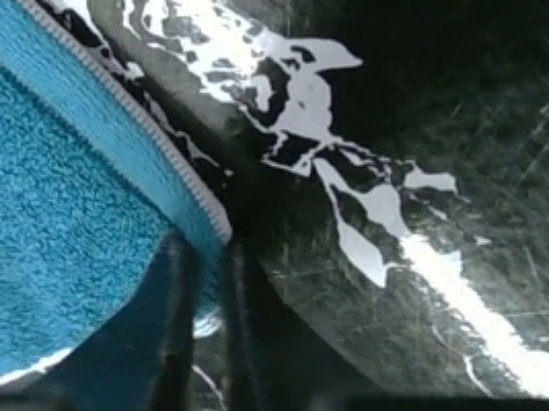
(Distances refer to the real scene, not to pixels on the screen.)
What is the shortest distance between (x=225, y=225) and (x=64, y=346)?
72 mm

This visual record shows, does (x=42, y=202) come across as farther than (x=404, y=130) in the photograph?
Yes

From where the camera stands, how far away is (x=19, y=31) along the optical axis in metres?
0.123

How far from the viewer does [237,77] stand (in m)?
0.120

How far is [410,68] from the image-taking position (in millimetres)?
109

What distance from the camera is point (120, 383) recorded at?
83 millimetres

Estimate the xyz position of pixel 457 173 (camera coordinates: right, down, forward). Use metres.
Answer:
(0.027, -0.005, 0.121)

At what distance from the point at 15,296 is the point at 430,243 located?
0.101 metres

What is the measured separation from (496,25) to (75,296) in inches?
4.43

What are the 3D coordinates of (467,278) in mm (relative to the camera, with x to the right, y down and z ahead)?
(32, 12, 137)

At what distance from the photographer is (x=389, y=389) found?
0.269ft

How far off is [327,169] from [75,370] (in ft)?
0.186

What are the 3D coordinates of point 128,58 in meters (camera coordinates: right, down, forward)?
(-0.023, -0.023, 0.125)

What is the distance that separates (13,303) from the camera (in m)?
0.188

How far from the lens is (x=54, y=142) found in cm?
14.0

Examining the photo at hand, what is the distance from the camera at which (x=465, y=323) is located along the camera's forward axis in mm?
146

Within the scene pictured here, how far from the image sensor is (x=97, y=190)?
14.6 cm

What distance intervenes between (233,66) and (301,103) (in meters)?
0.012
